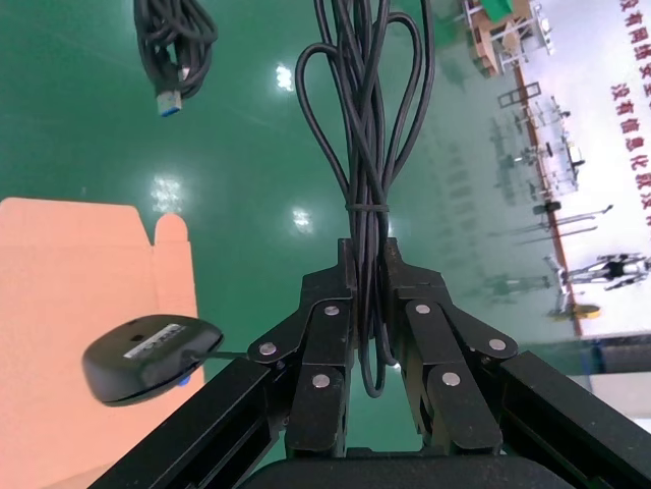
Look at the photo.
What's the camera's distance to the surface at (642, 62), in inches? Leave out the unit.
188.4
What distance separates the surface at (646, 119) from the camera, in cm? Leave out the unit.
475.6
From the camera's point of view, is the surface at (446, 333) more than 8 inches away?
nope
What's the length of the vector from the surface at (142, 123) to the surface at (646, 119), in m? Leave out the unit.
5.734
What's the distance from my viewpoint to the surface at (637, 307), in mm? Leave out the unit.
4725
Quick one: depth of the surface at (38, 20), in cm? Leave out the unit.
55.7
